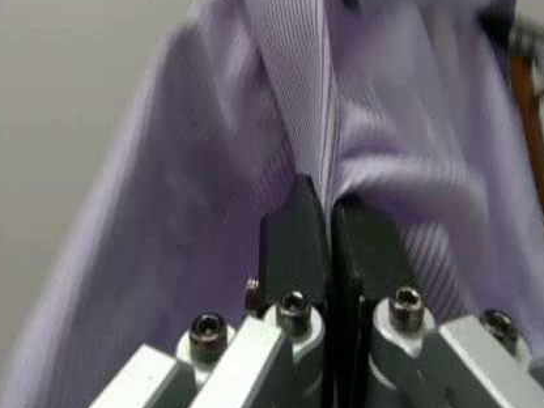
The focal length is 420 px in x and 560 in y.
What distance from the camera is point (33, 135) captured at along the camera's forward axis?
22.03 inches

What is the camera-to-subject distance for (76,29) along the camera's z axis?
645mm

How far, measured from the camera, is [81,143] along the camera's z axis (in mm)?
565

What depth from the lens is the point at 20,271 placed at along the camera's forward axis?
50.5 cm

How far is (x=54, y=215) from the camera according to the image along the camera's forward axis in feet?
1.721

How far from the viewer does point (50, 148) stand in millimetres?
557

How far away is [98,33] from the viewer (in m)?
0.653

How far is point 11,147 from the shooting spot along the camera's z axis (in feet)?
1.799

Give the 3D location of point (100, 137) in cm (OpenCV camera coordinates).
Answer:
(-23.3, -6.7, 57.7)

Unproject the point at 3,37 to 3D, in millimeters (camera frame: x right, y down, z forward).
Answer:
(-381, -177, 602)

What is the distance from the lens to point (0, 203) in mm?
523
